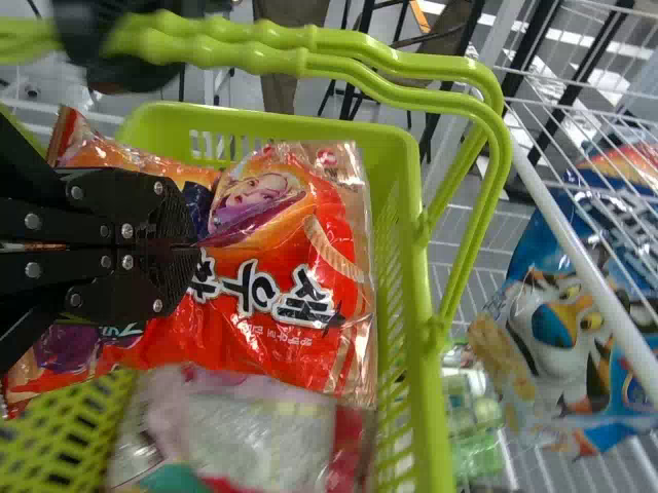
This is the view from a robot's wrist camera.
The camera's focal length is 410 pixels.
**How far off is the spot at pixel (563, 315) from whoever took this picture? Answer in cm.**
41.9 centimetres

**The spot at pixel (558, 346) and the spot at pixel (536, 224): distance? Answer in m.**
0.150 metres

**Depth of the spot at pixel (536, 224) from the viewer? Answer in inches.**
19.3 inches

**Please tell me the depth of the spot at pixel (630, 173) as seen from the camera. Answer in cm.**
42.4 centimetres

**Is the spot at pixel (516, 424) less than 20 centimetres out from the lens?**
No

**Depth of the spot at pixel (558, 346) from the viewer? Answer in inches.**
16.4 inches

